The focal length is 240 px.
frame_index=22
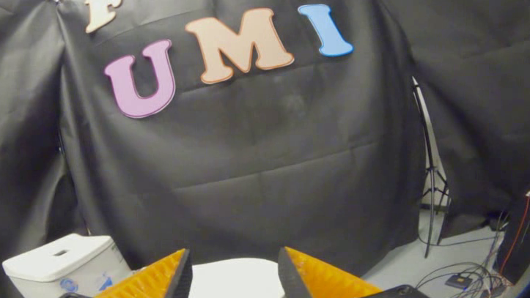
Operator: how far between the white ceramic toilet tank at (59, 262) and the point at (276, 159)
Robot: about 71.6 cm
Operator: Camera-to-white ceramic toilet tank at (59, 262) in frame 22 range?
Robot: about 29.2 cm
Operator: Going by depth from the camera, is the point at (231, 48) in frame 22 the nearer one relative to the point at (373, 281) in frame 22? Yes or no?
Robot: no
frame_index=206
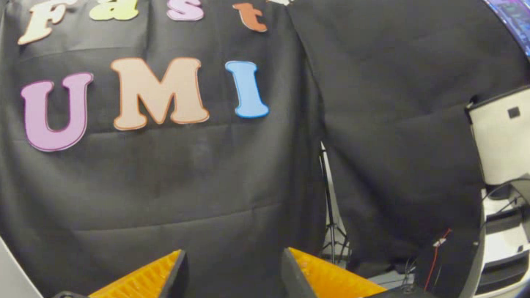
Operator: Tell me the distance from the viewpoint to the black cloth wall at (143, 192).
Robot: about 66.2 cm
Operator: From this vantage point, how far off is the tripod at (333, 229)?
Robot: about 103.6 cm
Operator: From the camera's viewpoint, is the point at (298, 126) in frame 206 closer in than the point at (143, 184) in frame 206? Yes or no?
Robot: no
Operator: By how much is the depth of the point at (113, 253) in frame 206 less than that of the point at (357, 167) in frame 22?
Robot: 24.4 cm
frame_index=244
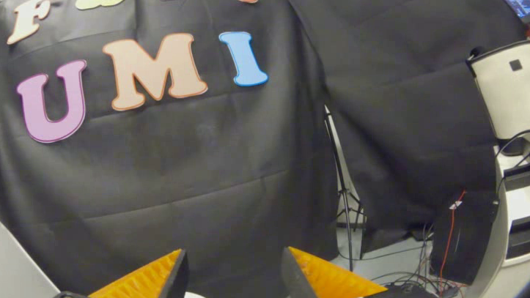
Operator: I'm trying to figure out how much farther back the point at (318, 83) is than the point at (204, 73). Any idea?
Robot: about 21.3 cm
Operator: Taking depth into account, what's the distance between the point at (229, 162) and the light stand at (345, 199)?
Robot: about 59.5 cm
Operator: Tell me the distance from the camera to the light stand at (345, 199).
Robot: about 103.7 cm
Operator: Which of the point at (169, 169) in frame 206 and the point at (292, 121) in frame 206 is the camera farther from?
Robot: the point at (292, 121) in frame 206
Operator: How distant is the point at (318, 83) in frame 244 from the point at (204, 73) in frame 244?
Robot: about 52.3 cm
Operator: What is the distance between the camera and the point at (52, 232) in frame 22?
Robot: about 49.0 cm
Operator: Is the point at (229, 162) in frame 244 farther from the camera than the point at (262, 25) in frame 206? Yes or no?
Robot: no
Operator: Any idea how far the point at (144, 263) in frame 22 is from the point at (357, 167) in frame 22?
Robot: about 89.3 cm
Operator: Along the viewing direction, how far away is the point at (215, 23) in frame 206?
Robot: about 102.9 cm
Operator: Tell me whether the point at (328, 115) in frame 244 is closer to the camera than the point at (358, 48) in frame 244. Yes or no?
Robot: no
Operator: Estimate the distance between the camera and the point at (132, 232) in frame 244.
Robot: about 60.5 cm
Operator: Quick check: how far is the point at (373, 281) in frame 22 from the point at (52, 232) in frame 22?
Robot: about 111.2 cm
